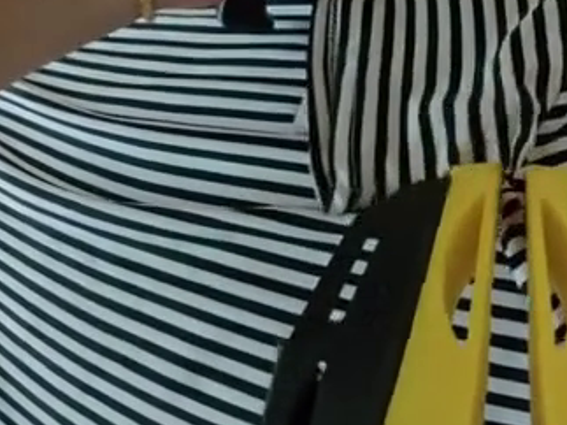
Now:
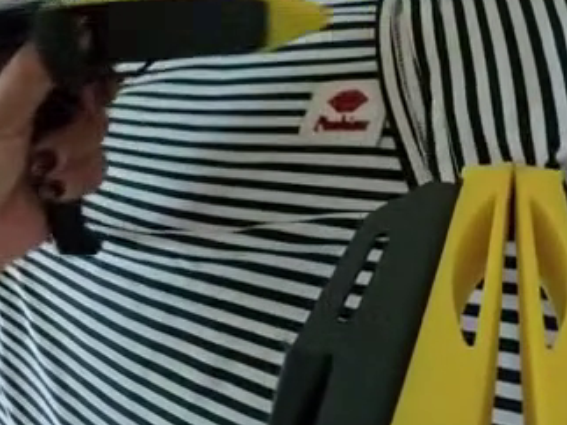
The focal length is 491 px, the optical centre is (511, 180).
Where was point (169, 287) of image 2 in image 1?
[135, 267]
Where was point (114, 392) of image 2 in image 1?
[59, 382]
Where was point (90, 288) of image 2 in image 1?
[33, 259]
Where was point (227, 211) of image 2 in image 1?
[213, 188]
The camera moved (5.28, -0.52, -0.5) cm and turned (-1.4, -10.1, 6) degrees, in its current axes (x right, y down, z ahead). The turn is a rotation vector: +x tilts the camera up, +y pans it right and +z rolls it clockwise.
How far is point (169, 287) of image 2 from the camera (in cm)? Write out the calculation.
Same point in image 1: (135, 267)
Lens distortion: too large to triangulate
Depth ≈ 24.8 cm
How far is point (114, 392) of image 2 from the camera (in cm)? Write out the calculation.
Same point in image 1: (59, 382)
Lens distortion: too large to triangulate
Depth ≈ 23.1 cm
